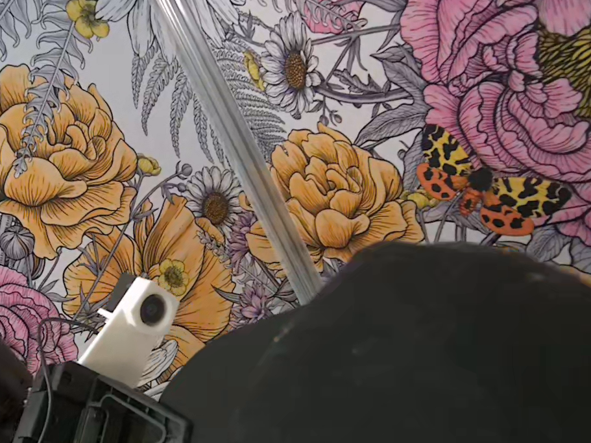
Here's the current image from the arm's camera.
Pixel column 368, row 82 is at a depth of 0.60 metres.
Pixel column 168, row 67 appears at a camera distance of 0.73 metres.
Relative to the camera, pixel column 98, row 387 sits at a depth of 0.23 metres.
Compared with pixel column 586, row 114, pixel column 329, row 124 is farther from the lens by 0.18 metres.
